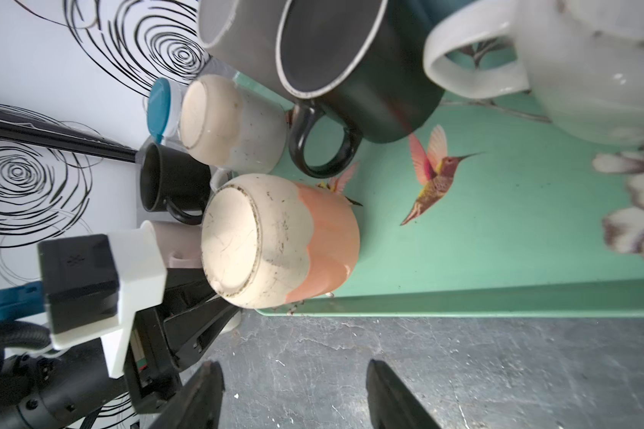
(1) If this shot were displayed unmirrored, unlike a selfie preview, is the black mug seen at column 349, row 45 on the right or left of the handle seen at column 484, row 21?
Solution: left
(2) If a cursor moved straight across the picture from left to right, would it pass the handle seen at column 484, row 21 before the black mug seen at column 349, row 45?
Solution: no
